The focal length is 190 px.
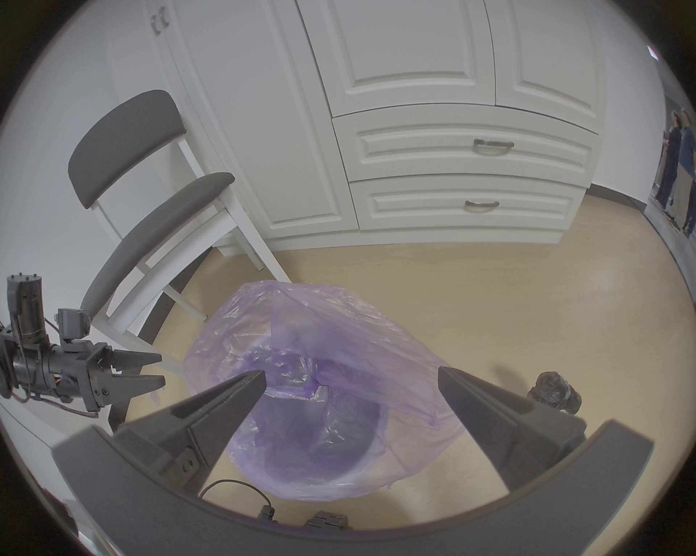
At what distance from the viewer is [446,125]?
1.091 feet

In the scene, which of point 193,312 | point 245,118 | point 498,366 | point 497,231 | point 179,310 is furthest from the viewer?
point 179,310

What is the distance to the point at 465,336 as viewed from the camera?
0.414m

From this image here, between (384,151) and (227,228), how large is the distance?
40.9 centimetres

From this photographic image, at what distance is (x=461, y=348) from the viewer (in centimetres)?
40.0

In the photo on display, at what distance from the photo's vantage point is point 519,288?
443 millimetres

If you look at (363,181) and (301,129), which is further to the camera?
(363,181)

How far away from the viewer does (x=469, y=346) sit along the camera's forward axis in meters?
0.396

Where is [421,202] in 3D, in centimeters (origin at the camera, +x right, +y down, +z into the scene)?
(22.2, -22.9, 51.9)

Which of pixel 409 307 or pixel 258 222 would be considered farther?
pixel 258 222

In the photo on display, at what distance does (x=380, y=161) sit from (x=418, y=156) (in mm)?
100

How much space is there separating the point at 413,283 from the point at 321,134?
0.494 metres

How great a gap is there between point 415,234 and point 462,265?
0.190 meters

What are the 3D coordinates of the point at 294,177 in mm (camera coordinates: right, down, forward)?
(-164, -312, 522)

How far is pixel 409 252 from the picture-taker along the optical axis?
0.639 meters

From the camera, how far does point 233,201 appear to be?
27.9 cm

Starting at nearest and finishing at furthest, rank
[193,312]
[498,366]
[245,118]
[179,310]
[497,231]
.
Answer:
[498,366] → [245,118] → [497,231] → [193,312] → [179,310]

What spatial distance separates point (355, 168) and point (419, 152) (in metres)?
0.176

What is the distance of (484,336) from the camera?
39.8cm

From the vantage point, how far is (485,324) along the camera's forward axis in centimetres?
41.6

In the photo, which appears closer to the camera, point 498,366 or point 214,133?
point 498,366

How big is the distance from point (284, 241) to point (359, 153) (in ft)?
1.592

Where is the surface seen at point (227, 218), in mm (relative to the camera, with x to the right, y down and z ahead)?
(-212, -106, 288)
